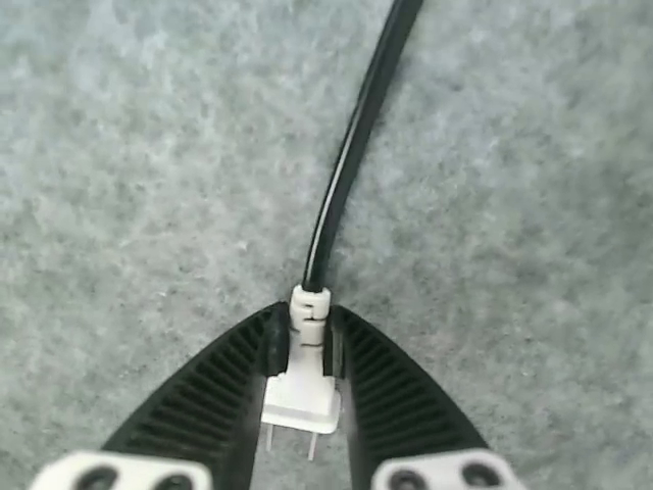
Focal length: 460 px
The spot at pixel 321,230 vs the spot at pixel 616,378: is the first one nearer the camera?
yes
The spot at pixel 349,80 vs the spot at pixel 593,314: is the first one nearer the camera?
yes
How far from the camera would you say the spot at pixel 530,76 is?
0.10 m
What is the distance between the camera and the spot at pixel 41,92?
0.10 m
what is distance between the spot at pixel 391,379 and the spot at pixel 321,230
0.04 m
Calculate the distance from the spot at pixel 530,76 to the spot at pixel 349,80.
0.04 m
